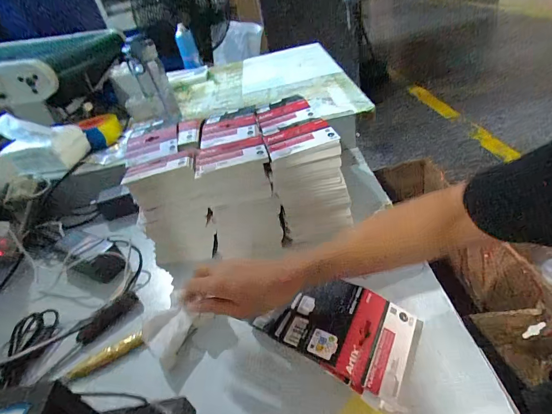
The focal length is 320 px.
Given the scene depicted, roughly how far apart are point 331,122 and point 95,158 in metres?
0.544

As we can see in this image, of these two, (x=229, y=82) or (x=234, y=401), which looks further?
(x=229, y=82)

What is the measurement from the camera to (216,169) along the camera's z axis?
0.460 metres

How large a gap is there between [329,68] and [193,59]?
557 millimetres

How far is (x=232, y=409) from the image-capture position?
345 mm

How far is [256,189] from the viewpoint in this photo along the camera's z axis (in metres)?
0.478

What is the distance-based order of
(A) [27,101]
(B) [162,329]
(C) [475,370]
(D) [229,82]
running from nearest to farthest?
(C) [475,370] < (B) [162,329] < (A) [27,101] < (D) [229,82]

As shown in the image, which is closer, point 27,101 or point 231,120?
point 231,120

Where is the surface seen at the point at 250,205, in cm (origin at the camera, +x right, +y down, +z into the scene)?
(-3.8, -0.2, 48.8)

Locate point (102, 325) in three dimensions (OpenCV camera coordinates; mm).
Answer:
(-247, 169, 459)

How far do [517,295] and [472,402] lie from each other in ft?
1.069

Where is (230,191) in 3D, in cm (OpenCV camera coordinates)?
(-6.7, -2.2, 47.6)

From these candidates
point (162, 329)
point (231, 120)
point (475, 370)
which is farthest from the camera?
point (231, 120)

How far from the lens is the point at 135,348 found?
16.52 inches

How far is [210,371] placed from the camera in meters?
0.385

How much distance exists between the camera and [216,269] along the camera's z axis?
34.6 cm

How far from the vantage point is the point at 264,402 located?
346 millimetres

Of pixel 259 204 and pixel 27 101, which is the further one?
pixel 27 101

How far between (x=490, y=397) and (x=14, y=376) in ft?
1.796

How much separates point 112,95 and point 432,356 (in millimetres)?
1213

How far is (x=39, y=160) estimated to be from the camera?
74.9 centimetres

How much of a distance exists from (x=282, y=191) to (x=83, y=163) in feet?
1.721

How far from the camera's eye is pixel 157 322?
0.441 meters
